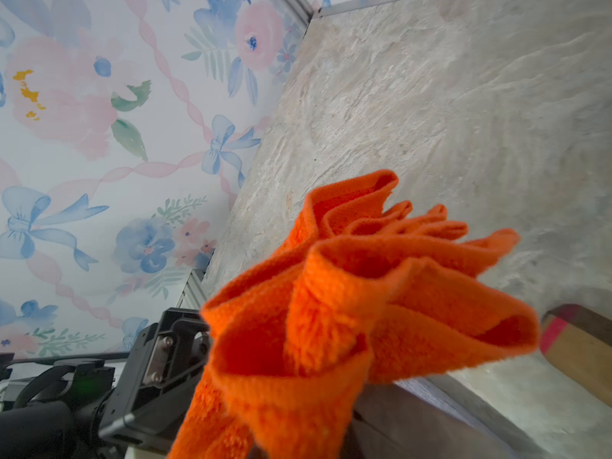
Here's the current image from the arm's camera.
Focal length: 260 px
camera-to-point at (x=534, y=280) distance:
26.3 cm
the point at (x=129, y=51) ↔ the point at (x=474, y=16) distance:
60.7 cm
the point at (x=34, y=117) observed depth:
45.5 cm
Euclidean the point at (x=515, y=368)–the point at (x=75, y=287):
80.7 cm
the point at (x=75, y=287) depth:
58.8 cm
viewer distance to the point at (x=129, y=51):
50.6 cm
